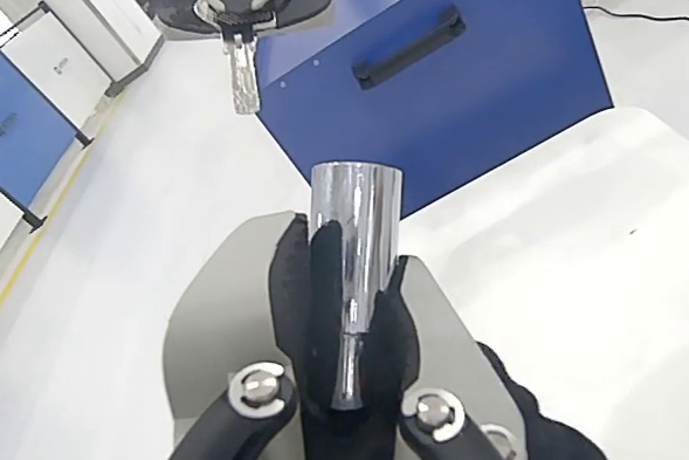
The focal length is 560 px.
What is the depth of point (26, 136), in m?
4.514
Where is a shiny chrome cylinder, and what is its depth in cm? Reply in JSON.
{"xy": [352, 196], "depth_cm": 12.0}
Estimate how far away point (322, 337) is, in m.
0.113
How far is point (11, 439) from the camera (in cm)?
219.2
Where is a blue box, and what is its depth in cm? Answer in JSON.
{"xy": [456, 54], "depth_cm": 67.0}
